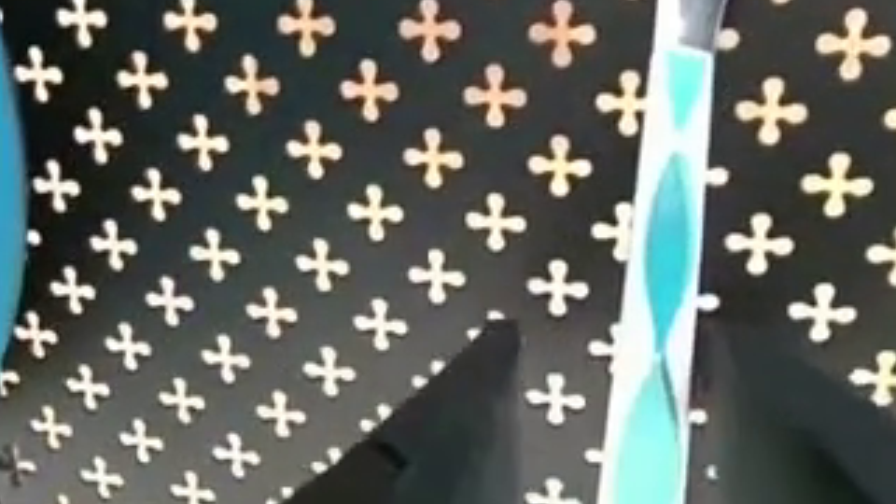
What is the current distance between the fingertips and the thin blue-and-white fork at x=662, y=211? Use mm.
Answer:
19 mm.
